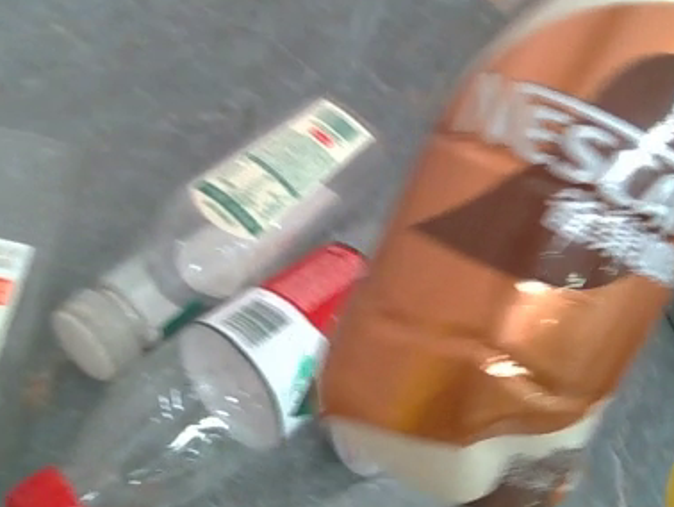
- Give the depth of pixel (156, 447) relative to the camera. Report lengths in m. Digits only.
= 0.280
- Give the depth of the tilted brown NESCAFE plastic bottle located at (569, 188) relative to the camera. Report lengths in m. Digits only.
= 0.120
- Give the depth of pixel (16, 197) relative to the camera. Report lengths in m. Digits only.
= 0.319
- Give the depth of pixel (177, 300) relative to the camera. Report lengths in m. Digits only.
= 0.328
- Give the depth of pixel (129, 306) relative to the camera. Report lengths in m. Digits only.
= 0.312
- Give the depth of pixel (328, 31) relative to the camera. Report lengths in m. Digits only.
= 0.578
